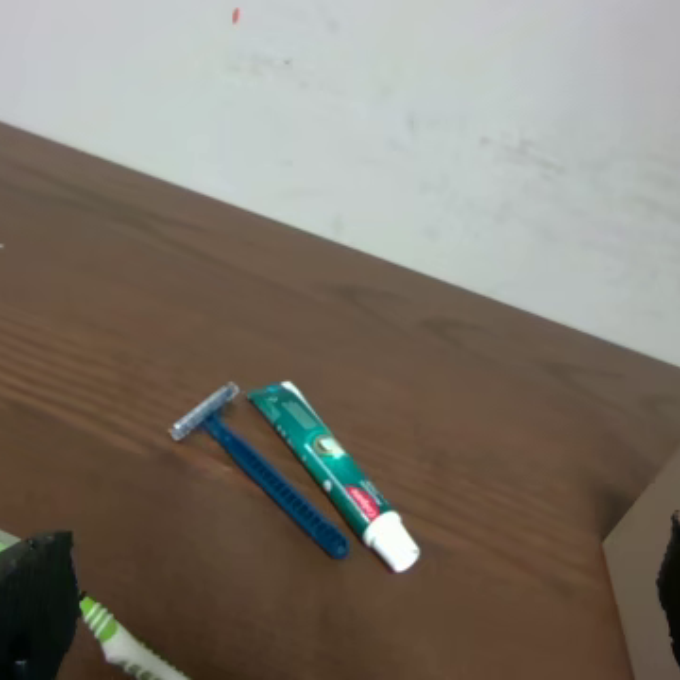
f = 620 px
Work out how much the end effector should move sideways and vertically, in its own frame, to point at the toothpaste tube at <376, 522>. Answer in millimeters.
The gripper should go 9 millimeters right and 143 millimeters down.

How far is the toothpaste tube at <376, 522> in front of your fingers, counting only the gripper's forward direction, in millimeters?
The toothpaste tube at <376, 522> is 164 millimeters ahead.

